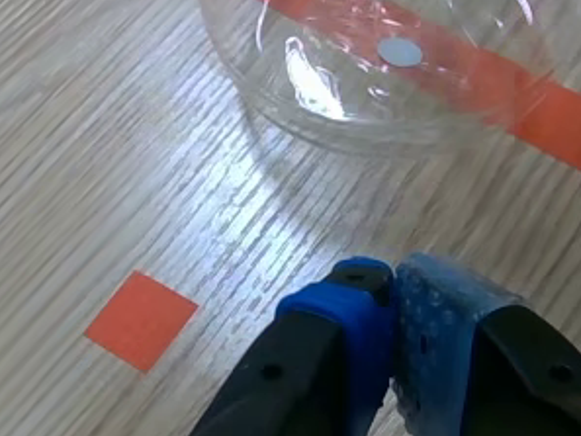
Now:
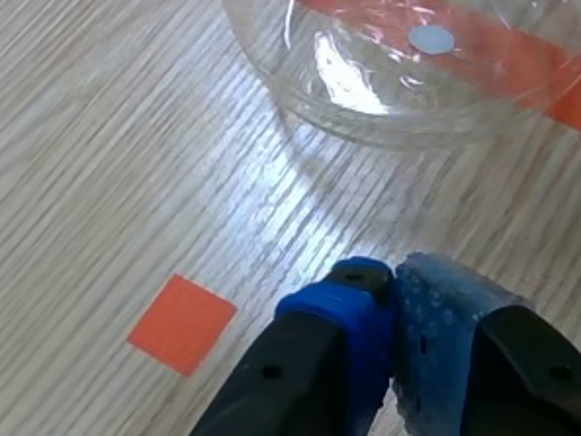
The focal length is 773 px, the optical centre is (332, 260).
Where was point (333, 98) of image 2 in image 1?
[302, 103]
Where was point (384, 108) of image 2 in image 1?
[351, 116]
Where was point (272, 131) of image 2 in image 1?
[239, 133]
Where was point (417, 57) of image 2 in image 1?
[385, 68]
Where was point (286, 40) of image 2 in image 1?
[257, 42]
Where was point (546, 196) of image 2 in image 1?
[506, 210]
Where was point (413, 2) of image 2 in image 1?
[383, 15]
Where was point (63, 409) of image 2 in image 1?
[15, 402]
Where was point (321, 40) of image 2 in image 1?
[292, 45]
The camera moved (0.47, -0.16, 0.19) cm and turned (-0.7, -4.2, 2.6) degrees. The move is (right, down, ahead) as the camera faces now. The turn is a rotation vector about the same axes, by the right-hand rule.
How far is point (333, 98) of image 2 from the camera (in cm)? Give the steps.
Match in image 1: (302, 103)
Lens distortion: small
Without the rotation = (302, 103) rotated by (0.7, 4.2, -2.6) degrees = (351, 93)
Parallax in x = 351 − 333 = 18 px
Pixels from centre = 351 − 332 = 19 px
Depth = (focal length × move right − pixels from centre × move ahead) ÷ parallax = (773 × 0.47 − 19 × 0.19) ÷ 18 = (363.31 − 3.61) ÷ 18 = 359.7 ÷ 18 = 20.0 cm
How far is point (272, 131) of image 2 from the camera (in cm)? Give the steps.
Match in image 1: (239, 133)
Lens distortion: small
Without the rotation = (239, 133) rotated by (0.7, 4.2, -2.6) degrees = (290, 127)
Parallax in x = 290 − 272 = 18 px
Pixels from centre = 290 − 332 = -42 px
Depth = (focal length × move right − pixels from centre × move ahead) ÷ parallax = (773 × 0.47 − (-42) × 0.19) ÷ 18 = (363.31 − (-7.98)) ÷ 18 = 371.29 ÷ 18 = 20.6 cm
